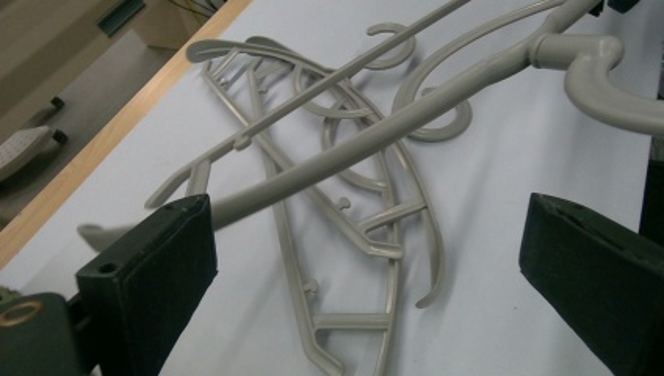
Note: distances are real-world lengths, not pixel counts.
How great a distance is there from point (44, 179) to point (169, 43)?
890 mm

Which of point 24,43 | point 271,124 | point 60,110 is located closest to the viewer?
point 271,124

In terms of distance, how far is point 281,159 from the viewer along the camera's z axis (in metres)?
0.305

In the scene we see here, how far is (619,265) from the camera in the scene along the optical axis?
0.216ft

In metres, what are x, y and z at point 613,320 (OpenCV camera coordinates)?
(0.057, 0.027, 0.068)

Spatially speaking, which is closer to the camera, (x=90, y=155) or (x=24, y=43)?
(x=90, y=155)

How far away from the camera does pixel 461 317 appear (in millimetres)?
210

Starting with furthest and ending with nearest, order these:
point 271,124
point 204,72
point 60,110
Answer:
point 60,110 → point 204,72 → point 271,124

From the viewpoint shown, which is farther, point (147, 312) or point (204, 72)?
point (204, 72)

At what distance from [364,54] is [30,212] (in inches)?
17.19

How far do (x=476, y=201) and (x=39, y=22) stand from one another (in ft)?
4.788

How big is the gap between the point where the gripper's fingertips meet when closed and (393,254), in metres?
0.122

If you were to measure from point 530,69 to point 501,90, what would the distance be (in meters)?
0.034

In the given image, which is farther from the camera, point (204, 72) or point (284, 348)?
point (204, 72)

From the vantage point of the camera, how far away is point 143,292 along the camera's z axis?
6.3cm

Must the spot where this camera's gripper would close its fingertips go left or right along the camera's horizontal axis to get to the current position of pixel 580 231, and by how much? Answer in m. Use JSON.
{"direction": "right", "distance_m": 0.045}

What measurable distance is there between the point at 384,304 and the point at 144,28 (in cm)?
208.7

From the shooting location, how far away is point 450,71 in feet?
1.075

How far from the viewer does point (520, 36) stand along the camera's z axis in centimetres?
32.7

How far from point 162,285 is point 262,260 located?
20.5 cm

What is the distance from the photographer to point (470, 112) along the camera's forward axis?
29.2cm

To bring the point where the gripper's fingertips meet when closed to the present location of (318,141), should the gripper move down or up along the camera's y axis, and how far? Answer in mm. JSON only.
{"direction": "up", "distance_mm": 51}

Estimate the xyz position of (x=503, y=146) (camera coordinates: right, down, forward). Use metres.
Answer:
(0.135, -0.033, 0.268)

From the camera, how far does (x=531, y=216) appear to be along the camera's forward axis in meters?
0.089

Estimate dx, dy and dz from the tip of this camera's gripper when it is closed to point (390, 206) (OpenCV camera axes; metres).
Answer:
(0.034, 0.006, 0.144)

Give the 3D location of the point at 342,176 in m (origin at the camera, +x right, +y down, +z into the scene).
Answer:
(0.008, -0.010, 0.288)

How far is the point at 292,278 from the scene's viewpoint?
0.796 ft
